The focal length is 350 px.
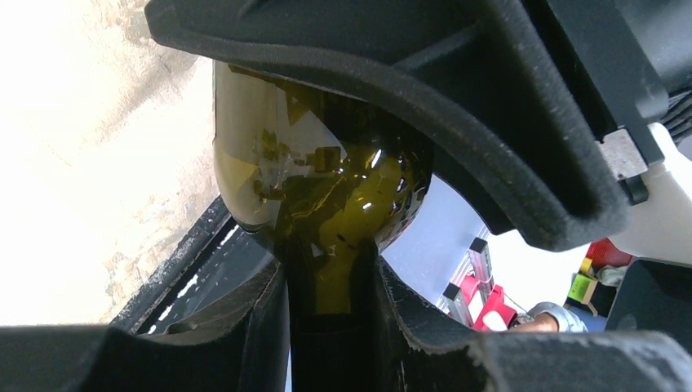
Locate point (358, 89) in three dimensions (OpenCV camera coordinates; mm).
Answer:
(2, -21, 70)

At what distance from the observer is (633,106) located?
0.066 meters

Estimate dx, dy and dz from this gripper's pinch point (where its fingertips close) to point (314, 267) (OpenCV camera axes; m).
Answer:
(-0.004, -0.003, -0.039)

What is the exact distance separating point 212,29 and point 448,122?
0.067 metres

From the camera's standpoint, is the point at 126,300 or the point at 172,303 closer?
the point at 126,300

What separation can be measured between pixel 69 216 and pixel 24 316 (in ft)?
0.188

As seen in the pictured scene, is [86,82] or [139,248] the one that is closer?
[86,82]

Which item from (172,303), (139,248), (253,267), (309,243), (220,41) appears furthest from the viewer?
(253,267)

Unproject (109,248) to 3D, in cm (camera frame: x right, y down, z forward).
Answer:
(-14.0, 3.0, 20.3)

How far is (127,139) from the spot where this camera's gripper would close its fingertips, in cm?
13.4

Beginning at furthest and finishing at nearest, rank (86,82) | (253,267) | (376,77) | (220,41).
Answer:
(253,267) → (86,82) → (220,41) → (376,77)

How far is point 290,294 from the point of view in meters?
0.098

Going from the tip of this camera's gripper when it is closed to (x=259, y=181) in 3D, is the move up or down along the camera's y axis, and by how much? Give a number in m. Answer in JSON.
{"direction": "up", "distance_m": 0.029}

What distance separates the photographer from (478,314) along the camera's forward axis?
0.868 m

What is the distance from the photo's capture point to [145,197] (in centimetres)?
20.9

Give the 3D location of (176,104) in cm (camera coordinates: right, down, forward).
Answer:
(-10.1, -5.4, 20.4)

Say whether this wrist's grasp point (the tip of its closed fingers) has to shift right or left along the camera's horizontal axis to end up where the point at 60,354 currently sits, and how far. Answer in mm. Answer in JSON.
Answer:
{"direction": "left", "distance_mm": 19}

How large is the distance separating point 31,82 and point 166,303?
6.02 inches

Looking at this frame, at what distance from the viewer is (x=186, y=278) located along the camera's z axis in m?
0.248

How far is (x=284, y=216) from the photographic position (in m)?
0.107

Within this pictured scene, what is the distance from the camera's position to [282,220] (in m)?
0.107

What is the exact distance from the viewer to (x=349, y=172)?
0.335 feet

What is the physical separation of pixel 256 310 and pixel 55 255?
0.551 ft

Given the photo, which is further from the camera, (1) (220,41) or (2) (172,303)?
(2) (172,303)

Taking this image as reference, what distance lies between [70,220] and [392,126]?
0.181 m

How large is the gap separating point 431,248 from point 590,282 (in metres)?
2.200

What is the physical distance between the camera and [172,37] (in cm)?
9.6
